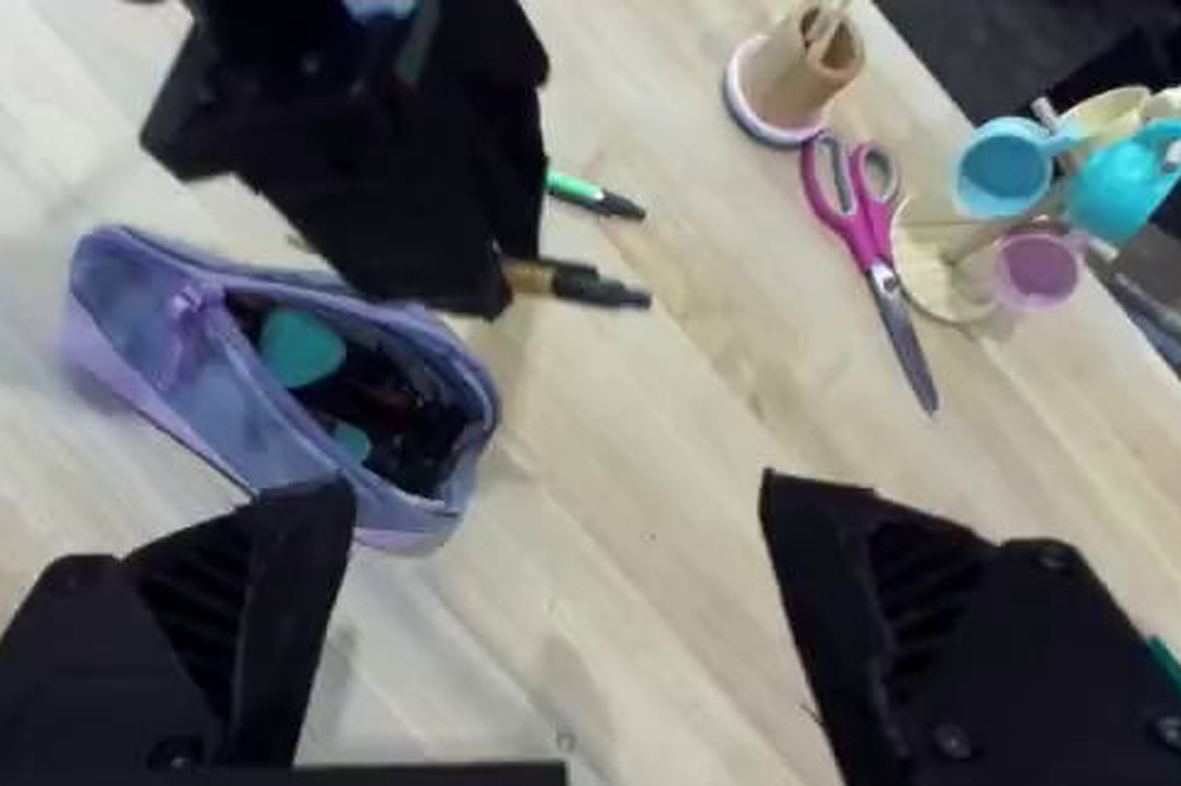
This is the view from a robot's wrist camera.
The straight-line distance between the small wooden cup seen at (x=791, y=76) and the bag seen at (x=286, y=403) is 0.389 m.
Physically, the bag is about 0.212 m in length.
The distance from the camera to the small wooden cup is 0.571 m.
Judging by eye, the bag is 0.385 m from the camera.
